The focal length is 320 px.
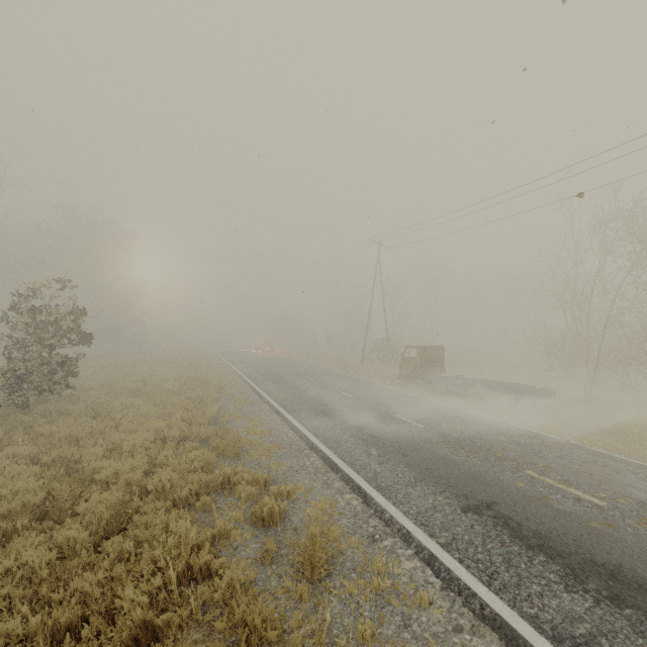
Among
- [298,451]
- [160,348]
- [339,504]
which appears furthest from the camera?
[160,348]

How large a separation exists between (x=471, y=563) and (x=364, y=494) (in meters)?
2.31

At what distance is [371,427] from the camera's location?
10422mm

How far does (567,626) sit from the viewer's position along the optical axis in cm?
353

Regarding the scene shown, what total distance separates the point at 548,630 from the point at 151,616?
4.29 meters

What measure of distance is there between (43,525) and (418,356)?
57.4 ft

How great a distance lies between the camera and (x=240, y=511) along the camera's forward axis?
5945mm

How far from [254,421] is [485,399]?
1088 cm

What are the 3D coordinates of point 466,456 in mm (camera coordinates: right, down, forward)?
(3569, 3316, 8070)

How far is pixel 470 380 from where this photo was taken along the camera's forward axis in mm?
18719

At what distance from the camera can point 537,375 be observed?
77.9ft

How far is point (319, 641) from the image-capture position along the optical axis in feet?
11.2

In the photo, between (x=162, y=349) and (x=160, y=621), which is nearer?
(x=160, y=621)

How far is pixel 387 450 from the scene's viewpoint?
8484mm

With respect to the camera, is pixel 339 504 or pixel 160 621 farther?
pixel 339 504

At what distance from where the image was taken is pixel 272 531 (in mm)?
5367

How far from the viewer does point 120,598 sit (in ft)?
12.8

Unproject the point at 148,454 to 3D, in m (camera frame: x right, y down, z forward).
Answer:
(-4.35, 3.25, 8.03)

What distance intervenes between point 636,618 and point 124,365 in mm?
28128

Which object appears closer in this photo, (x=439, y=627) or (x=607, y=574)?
(x=439, y=627)

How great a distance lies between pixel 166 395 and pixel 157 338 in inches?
1226

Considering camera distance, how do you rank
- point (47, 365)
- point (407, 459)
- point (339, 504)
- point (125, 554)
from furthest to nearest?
point (47, 365) → point (407, 459) → point (339, 504) → point (125, 554)
